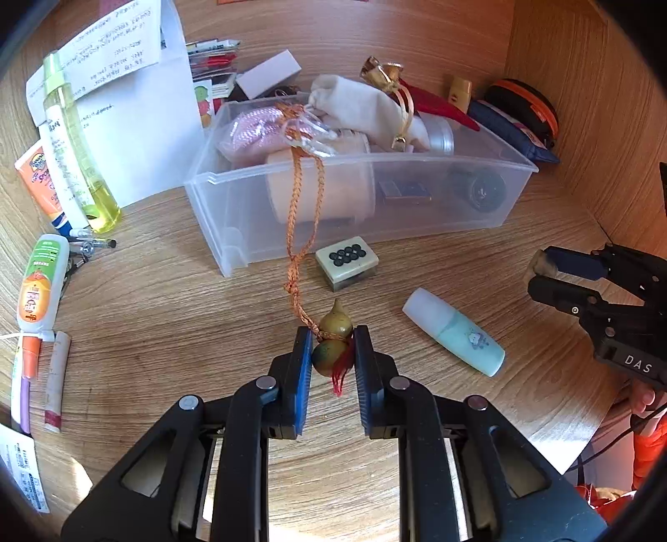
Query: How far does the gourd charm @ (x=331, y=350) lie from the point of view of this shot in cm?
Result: 10.5 cm
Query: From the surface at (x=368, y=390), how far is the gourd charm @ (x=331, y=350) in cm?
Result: 3.4 cm
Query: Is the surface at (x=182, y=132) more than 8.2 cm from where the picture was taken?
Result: yep
